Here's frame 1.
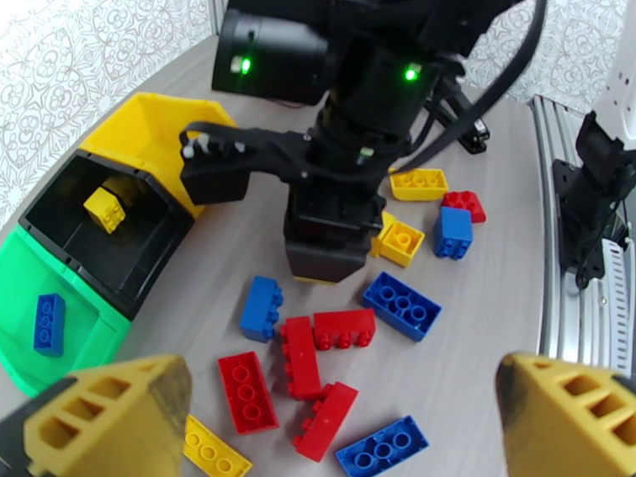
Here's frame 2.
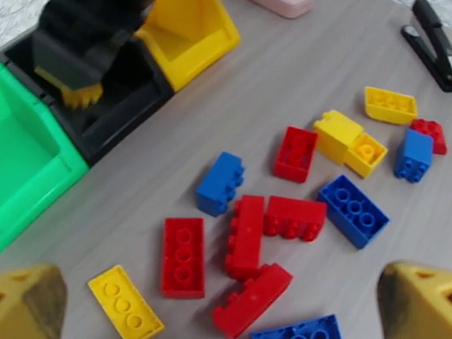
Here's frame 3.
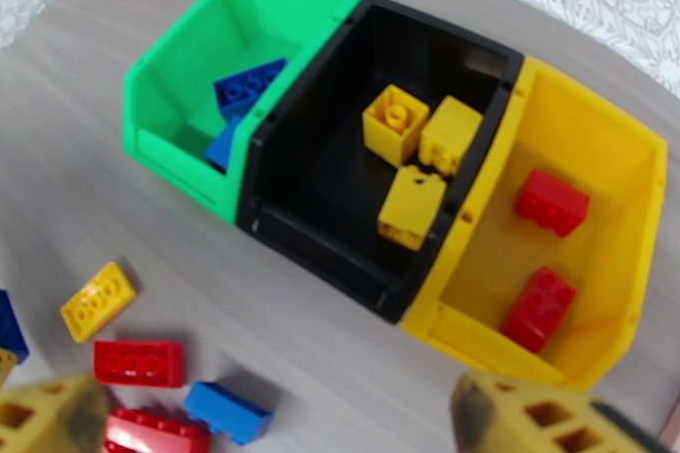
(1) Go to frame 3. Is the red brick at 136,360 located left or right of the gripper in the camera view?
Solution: left
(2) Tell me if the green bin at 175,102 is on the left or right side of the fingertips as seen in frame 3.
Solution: left
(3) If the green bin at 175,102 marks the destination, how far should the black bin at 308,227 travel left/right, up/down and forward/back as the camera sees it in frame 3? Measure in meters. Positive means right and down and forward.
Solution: -0.103, -0.094, +0.087
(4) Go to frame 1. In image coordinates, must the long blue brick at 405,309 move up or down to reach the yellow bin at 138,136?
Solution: up
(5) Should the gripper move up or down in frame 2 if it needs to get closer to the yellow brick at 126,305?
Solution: down
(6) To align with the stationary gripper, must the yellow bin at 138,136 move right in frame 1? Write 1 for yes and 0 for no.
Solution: 1
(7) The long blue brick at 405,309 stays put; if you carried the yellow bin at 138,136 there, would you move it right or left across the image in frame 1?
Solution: right
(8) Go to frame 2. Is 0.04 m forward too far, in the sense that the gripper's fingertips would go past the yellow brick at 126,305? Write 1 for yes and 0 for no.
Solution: 0
